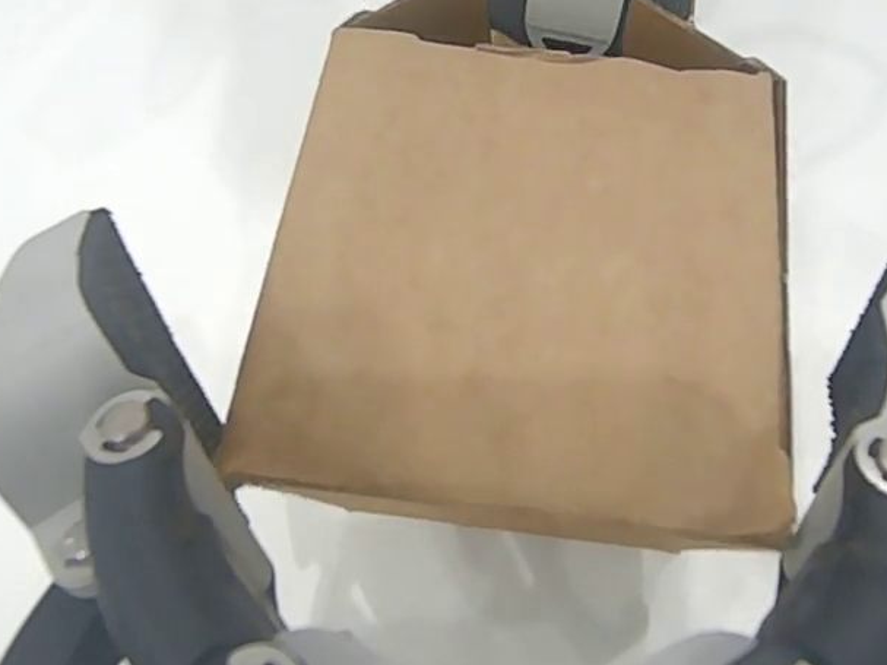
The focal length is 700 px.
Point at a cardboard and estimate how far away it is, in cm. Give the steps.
Location: (522, 304)
Opposite edges: (284, 209), (785, 310)
Apparent size = sqrt((785 - 284)^2 + (310 - 209)^2) = 511 px
Physical size ≈ 7.9 cm
Distance from the camera = focal length * physical size / apparent size = 700 * 7.9 / 511 = 10.8 cm
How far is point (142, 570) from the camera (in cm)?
6.7
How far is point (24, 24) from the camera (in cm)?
23.2
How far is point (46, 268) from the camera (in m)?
0.090
